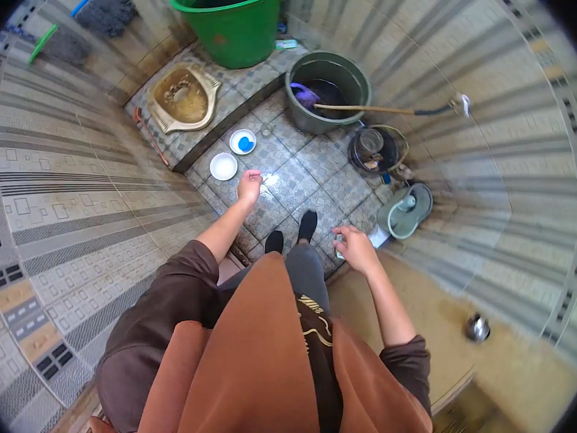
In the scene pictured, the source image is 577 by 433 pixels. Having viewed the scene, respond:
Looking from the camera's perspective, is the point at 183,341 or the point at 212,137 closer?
the point at 183,341

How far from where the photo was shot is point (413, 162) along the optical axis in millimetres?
1135

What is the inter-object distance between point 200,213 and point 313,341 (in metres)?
0.93

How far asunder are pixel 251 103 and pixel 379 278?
124.2 centimetres

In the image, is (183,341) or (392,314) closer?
(183,341)

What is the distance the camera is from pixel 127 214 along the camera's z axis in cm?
49.6

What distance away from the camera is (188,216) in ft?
2.96

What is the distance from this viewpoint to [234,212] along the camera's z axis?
473 millimetres

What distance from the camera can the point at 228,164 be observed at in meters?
1.25

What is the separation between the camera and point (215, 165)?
123.1cm

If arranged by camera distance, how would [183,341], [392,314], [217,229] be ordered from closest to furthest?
[183,341], [392,314], [217,229]

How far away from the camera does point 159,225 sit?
62.5 cm

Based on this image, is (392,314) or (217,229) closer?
(392,314)

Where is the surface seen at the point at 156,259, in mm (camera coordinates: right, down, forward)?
(-339, 110, 492)

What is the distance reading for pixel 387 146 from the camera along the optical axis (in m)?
1.21

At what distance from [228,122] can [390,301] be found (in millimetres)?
1287

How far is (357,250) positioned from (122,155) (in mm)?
882

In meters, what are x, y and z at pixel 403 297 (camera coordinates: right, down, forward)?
(0.450, 0.308, 0.739)

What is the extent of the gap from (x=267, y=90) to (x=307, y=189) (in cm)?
67.9

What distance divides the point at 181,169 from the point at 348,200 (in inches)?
40.62

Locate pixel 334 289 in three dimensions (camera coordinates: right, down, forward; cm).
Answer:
(27.4, 43.2, 125.1)

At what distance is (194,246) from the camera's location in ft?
1.25

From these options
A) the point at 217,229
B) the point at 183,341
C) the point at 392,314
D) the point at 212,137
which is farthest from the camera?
the point at 212,137
